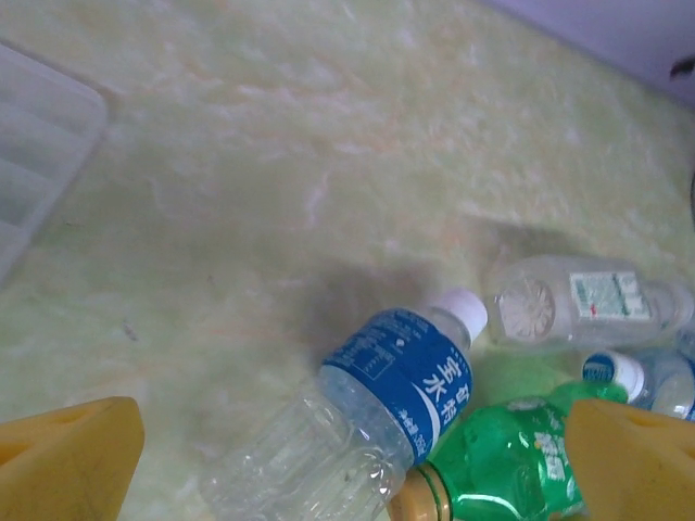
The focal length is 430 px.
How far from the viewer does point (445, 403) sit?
0.187 m

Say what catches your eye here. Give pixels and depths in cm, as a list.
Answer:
- green bottle (505, 468): 20.4 cm
- blue label (405, 364): 18.6 cm
- tabletop (273, 163): 25.8 cm
- white label (586, 299): 24.5 cm

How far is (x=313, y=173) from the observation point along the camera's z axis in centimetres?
26.7

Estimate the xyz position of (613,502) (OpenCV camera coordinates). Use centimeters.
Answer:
(4.8, 4.4, 7.7)

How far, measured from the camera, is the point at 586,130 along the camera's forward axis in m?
0.410

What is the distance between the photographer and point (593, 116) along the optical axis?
42.3cm

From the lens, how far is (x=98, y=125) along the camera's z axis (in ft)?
0.707

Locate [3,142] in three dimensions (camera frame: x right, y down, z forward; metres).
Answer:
(-0.157, -0.054, 0.193)

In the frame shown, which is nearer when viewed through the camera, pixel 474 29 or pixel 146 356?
pixel 146 356

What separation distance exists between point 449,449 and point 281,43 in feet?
0.888

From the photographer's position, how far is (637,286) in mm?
275

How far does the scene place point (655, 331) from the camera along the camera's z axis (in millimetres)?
276

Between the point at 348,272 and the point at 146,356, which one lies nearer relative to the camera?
the point at 146,356

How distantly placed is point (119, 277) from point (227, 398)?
7.9 centimetres

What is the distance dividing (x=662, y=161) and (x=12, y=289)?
56.7cm

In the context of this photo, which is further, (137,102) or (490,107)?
(490,107)

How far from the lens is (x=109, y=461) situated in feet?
0.265

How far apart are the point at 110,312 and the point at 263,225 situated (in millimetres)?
89
